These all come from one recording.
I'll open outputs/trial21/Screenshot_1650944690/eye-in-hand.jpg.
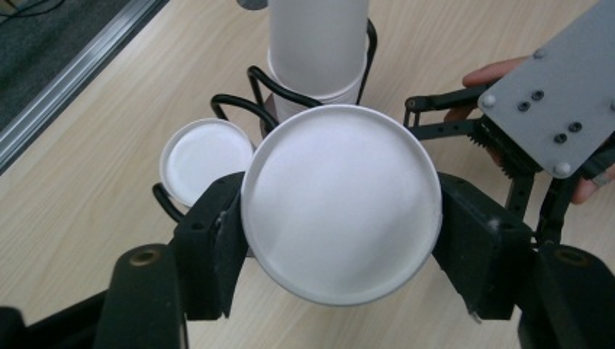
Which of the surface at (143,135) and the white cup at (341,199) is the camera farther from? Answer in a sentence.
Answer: The surface at (143,135) is further away.
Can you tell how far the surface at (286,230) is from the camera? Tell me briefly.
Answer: Close to 8.9 cm.
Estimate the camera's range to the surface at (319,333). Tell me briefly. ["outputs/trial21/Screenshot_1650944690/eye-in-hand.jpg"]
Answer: 28.3 cm or so.
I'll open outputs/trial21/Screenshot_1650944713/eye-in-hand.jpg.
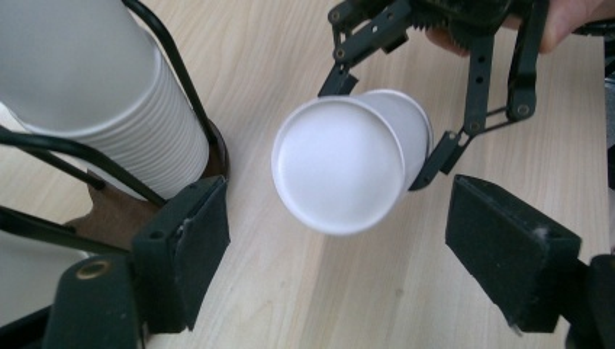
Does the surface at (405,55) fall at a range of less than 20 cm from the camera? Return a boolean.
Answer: False
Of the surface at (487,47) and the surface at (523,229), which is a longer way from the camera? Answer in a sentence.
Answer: I'd go with the surface at (487,47).
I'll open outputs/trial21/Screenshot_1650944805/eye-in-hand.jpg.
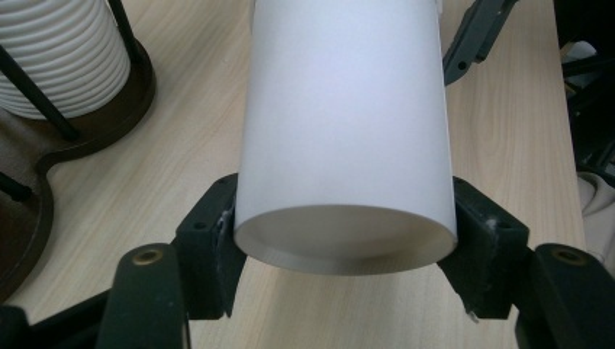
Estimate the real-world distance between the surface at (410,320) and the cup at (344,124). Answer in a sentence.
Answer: I get 14.8 cm.
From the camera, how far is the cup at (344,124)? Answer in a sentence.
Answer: It's roughly 6.3 cm from the lens.
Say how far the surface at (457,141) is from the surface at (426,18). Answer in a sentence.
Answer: The distance is about 17.4 cm.
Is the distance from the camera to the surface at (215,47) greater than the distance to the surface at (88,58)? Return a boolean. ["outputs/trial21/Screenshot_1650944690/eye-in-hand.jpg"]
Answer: False
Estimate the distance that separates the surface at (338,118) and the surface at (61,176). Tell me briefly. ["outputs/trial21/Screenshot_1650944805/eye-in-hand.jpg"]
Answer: Estimated: 18.2 cm.
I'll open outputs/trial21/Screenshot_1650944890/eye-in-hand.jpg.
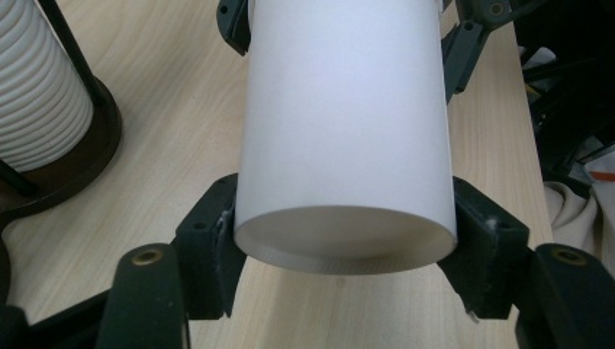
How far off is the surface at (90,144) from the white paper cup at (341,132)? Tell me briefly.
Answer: ~18.0 cm
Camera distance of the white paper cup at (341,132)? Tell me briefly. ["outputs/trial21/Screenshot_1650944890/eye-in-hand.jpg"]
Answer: About 6.2 cm.
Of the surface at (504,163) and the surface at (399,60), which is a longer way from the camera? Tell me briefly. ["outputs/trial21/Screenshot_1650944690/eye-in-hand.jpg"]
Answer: The surface at (399,60).
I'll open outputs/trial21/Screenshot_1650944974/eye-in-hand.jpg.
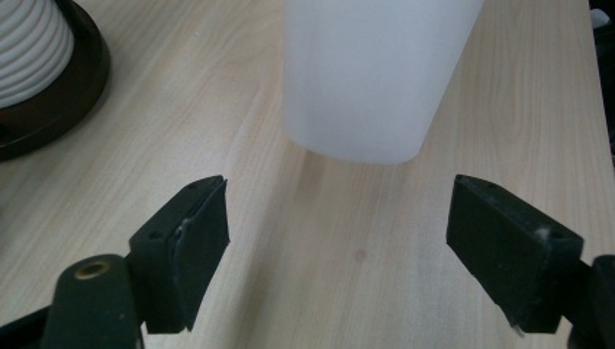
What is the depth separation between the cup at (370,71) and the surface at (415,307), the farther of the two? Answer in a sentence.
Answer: The surface at (415,307) is farther by 5.7 cm.
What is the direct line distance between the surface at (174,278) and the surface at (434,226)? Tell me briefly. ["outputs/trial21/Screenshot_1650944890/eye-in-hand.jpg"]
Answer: 5.3 cm
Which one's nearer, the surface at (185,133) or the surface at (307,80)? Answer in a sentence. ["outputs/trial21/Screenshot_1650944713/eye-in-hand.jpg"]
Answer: That's the surface at (185,133).
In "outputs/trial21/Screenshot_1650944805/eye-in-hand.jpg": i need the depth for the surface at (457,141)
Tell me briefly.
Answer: Around 23.4 cm.
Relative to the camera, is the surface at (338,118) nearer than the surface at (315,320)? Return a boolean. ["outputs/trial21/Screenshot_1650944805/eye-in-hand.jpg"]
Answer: True
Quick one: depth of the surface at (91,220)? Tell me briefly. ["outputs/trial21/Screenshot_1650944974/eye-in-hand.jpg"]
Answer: Somewhere near 14.1 cm.
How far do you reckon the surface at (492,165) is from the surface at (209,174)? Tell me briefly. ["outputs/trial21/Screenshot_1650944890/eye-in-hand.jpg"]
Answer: roughly 21.7 cm
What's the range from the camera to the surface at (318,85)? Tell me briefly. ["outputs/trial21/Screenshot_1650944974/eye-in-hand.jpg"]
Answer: 9.8 cm from the camera.
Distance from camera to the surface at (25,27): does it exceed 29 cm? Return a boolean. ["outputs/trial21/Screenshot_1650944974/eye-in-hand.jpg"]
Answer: False
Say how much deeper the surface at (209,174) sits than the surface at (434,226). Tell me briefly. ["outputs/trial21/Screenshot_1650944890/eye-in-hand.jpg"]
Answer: Close to 13.4 cm.
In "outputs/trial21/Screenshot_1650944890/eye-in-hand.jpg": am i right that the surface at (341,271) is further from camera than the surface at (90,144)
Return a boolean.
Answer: False
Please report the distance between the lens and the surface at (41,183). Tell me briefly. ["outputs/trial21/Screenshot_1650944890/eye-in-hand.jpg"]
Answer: 16.6 cm or so.
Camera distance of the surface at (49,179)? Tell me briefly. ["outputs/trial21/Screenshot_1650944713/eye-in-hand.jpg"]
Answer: Approximately 25.1 cm.
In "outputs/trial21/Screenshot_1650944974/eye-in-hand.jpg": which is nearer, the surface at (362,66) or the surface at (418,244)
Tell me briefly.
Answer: Should be the surface at (362,66).
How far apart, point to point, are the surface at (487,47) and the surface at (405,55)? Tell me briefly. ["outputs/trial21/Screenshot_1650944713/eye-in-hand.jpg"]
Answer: roughly 16.5 cm
